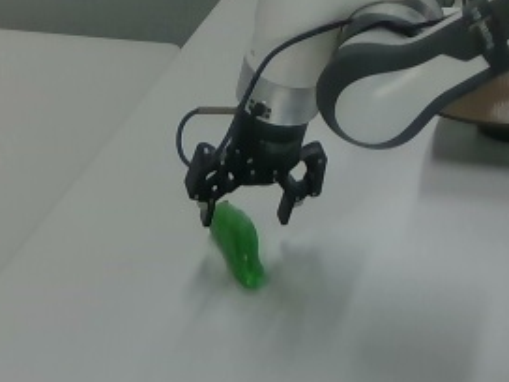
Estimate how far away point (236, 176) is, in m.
1.215
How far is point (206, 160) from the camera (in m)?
1.194
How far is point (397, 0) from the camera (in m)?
1.042
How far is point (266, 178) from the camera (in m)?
1.234
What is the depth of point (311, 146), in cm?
123.1
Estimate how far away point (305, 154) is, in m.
1.227
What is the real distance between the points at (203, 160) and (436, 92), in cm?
29.3
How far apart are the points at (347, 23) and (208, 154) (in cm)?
20.9
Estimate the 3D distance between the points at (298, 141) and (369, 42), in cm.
18.8
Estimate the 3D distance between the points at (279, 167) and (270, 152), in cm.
4.6
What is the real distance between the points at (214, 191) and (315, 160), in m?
0.113
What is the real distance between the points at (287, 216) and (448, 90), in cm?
33.5
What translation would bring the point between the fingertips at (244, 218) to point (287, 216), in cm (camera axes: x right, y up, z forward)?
4.8, 0.2, -0.5
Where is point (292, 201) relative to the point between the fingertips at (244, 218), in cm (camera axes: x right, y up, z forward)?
5.3, 1.7, -2.1
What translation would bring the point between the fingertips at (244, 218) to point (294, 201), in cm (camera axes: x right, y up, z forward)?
5.5, 1.7, -2.1
